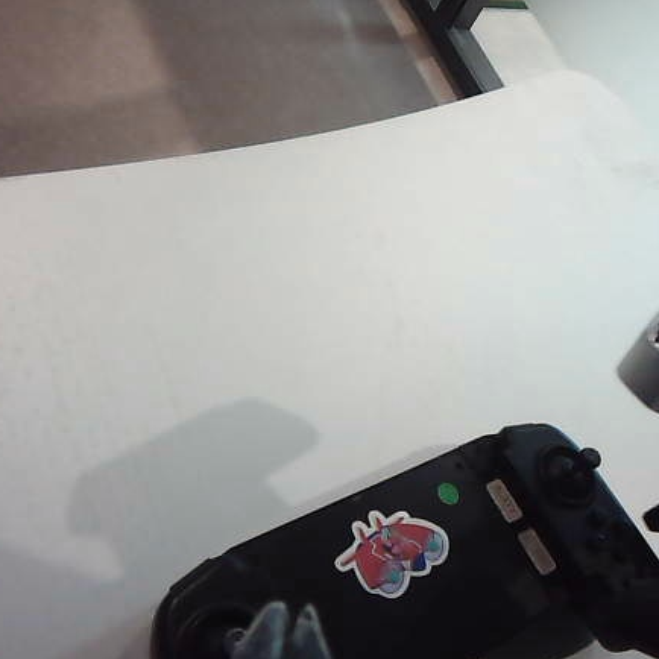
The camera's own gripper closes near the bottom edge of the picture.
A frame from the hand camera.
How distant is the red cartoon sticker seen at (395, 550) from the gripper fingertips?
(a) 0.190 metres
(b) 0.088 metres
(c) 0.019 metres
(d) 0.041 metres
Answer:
(a)
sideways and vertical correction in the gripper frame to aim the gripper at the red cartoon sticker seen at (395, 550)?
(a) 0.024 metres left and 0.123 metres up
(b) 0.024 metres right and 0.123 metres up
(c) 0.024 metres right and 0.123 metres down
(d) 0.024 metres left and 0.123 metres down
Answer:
(c)
